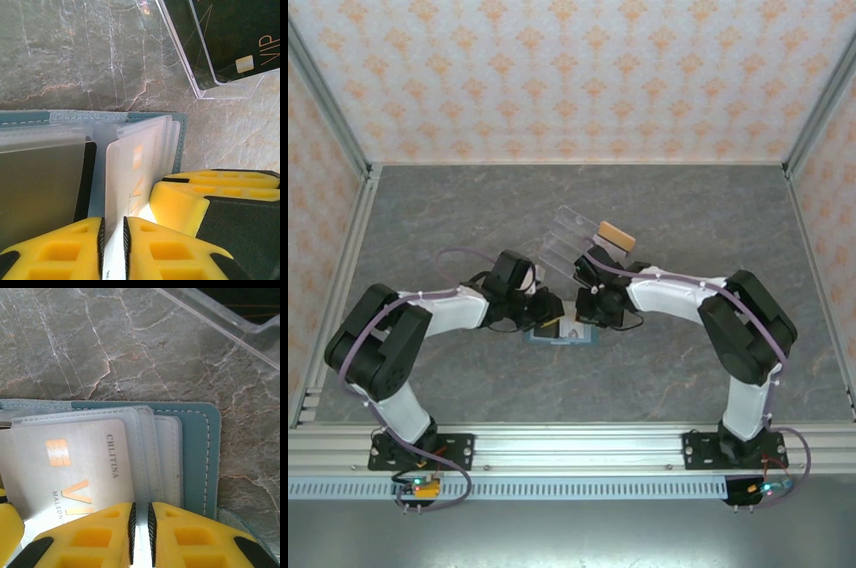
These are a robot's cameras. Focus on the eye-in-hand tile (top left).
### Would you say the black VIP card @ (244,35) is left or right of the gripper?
right

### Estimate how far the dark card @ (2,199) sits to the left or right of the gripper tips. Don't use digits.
left by four centimetres

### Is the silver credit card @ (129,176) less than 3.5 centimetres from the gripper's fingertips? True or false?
true

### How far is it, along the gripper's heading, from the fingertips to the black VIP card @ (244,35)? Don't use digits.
six centimetres

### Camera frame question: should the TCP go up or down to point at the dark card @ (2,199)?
up

